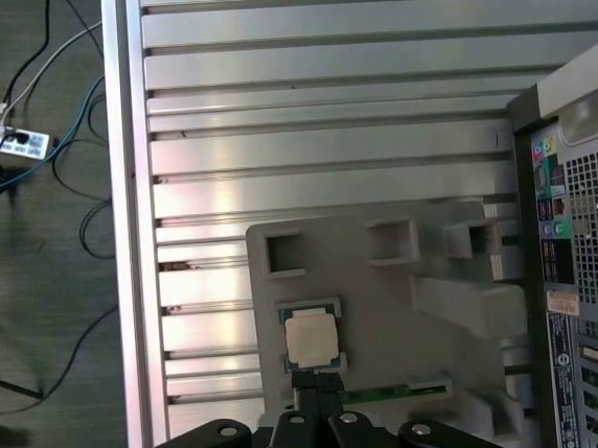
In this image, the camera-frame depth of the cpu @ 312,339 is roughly 349 mm.
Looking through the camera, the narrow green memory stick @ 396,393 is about 351 mm away.
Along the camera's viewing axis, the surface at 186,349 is 365 mm out.
